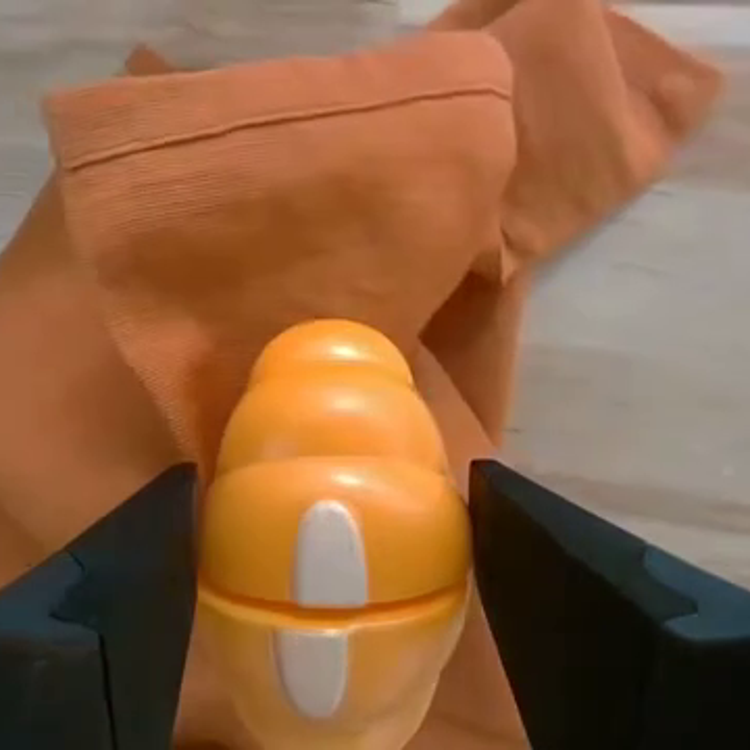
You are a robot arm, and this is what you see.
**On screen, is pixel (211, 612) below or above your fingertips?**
Pixel (211, 612) appears below the fingertips in the image.

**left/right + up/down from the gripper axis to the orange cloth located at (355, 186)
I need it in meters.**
Go 0.004 m to the right and 0.044 m up.

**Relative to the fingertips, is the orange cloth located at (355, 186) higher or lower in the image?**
The orange cloth located at (355, 186) is higher in the image.

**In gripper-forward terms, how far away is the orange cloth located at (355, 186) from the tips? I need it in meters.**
I'd say 0.041 m.

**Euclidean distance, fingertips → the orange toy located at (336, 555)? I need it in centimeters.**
It measures 2.1 cm.

